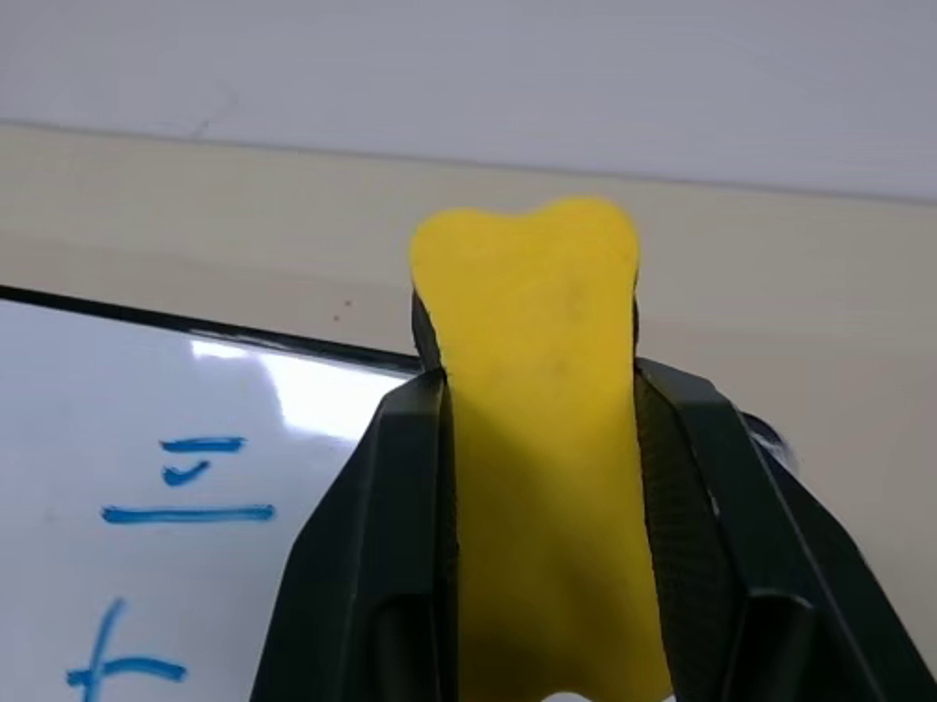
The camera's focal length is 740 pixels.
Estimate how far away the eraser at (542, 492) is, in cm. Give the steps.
Actual size ~ 6.0 cm
Endpoints: (521, 215), (557, 690)
Apparent size = sqrt((557 - 521)**2 + (690 - 215)**2) = 476 px
Depth = focal length * actual size / apparent size = 740 * 6.0 / 476 = 9.3 cm
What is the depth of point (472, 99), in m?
0.475
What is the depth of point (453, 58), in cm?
45.7
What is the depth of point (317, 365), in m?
0.195
